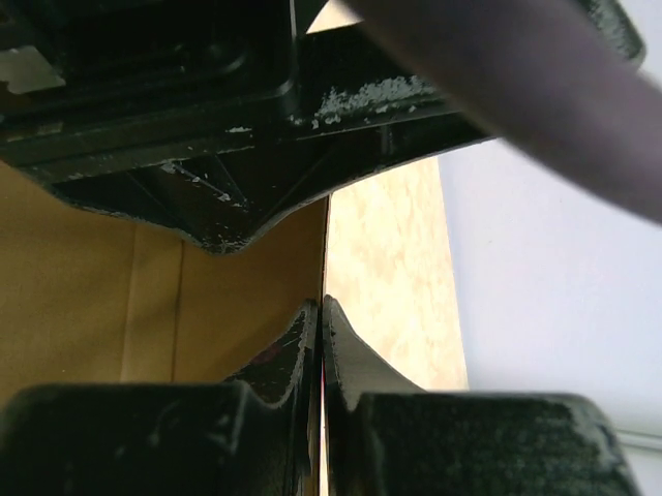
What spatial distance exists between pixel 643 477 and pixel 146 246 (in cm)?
78.5

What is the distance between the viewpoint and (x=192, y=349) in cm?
17.0

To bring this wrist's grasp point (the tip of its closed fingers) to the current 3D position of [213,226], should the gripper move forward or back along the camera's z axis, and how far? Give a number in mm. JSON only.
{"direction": "back", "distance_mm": 27}

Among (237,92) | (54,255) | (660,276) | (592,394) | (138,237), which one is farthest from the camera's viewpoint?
(592,394)

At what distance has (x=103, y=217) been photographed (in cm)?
16.0

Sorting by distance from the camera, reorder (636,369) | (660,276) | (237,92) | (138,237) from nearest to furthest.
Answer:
(237,92), (138,237), (660,276), (636,369)

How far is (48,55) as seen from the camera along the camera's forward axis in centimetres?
5.9

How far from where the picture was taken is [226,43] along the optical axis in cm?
6.3

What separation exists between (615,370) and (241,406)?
2.545 feet

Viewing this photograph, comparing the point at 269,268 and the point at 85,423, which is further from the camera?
the point at 269,268

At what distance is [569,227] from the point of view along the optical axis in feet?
1.906

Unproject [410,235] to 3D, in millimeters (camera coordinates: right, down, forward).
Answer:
(96, -20, 494)

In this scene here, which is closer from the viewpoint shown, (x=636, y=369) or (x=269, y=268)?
(x=269, y=268)

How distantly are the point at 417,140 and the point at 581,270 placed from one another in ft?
2.068

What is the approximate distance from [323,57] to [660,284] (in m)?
0.674

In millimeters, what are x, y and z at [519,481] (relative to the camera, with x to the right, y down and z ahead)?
(14, 17, 29)

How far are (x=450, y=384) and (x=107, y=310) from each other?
59.4cm

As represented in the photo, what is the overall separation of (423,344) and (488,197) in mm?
253

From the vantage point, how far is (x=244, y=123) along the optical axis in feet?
0.211

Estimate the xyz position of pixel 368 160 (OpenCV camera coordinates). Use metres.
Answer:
(0.008, -0.019, 0.087)

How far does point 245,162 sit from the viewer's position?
0.096 m

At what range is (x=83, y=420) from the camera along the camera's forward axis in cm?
3.2

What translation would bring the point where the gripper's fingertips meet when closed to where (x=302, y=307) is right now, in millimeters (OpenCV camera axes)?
(-5, -2, -17)

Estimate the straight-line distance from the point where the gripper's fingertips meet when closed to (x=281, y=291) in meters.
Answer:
0.020

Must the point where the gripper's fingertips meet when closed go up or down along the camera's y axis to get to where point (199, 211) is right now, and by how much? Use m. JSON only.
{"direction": "up", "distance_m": 0.031}

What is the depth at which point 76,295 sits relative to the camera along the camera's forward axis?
0.490ft

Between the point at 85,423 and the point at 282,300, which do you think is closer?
the point at 85,423
